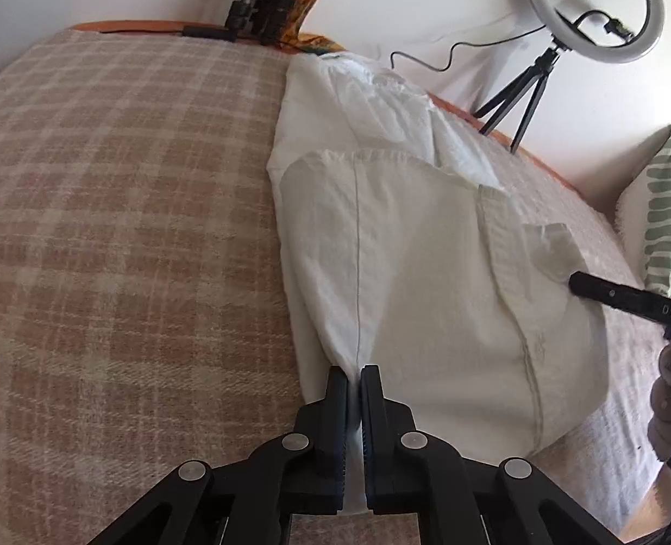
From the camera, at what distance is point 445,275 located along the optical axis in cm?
16.1

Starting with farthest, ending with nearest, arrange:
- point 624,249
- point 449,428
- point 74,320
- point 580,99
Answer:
point 624,249 > point 580,99 > point 449,428 > point 74,320

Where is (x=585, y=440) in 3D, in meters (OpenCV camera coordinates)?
(0.186, 0.125, 0.173)

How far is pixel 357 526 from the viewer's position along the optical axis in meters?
0.103

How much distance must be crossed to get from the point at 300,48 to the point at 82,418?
438 mm

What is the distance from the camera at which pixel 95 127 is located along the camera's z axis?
16.7 cm

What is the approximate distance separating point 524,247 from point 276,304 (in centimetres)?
16.6

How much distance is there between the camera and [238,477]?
0.064 metres

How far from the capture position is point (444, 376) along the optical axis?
0.144 metres

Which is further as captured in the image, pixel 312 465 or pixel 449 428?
pixel 449 428

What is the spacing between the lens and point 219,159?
19.0 centimetres

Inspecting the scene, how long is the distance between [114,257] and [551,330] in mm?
252

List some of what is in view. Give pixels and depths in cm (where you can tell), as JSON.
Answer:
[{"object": "bed", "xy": [104, 232], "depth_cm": 13.3}, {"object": "striped pillow", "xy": [667, 210]}, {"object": "white shirt", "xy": [430, 276], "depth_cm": 15.7}]

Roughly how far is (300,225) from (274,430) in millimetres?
85

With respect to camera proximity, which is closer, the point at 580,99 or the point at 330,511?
the point at 330,511

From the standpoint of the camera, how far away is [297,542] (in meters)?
0.093

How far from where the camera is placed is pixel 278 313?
14.8cm

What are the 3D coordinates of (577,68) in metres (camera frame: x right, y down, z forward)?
(0.453, -0.403, 0.421)
